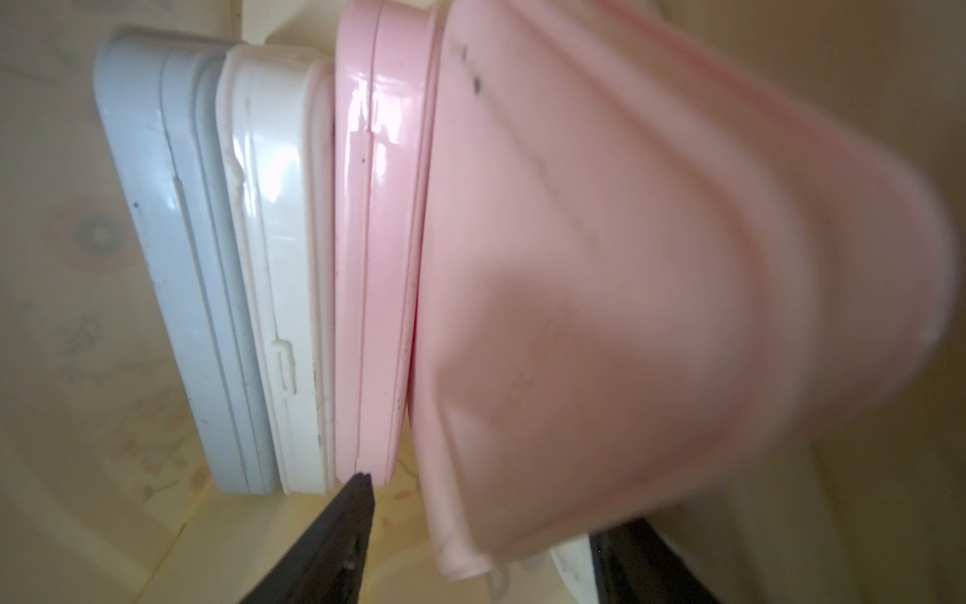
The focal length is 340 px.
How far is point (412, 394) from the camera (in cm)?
14.3
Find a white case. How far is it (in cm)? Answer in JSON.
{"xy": [276, 235], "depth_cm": 10.8}
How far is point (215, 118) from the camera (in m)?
0.095
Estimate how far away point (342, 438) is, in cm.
15.0
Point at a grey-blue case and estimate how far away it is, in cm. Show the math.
Position in the image: (157, 235)
Opposite edges: (162, 30), (203, 446)
Size in the image = √((203 - 162)² + (446 - 30)²) = 418 px
Real size ≈ 14.6 cm
Distance from the camera = focal length · real size / size in the image = 340 · 14.6 / 418 = 11.9 cm
